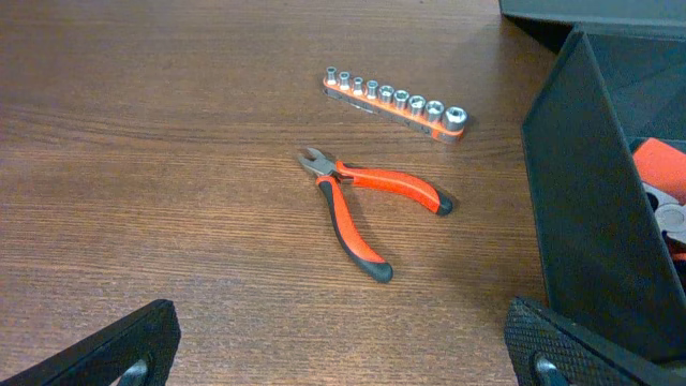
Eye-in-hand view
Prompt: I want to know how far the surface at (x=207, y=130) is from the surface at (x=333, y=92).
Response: roughly 4.2 inches

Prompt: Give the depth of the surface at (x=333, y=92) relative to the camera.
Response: roughly 11.4 inches

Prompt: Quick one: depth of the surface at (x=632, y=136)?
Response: roughly 10.1 inches

